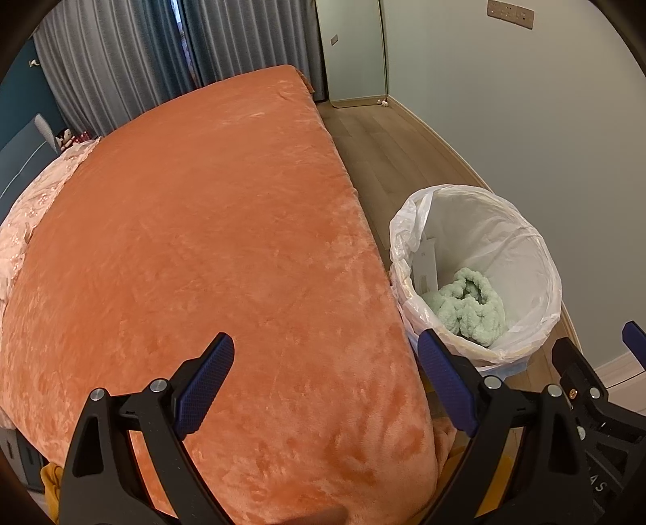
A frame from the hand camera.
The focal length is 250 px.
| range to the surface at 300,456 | 18.1 centimeters. |
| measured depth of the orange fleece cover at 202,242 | 34.5 centimeters. |
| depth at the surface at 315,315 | 26.5 centimeters. |
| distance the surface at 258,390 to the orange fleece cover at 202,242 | 23.3 centimeters. |
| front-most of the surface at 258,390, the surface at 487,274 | The surface at 258,390. |
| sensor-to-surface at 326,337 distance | 24.9 centimeters. |
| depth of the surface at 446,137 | 117.7 centimeters. |
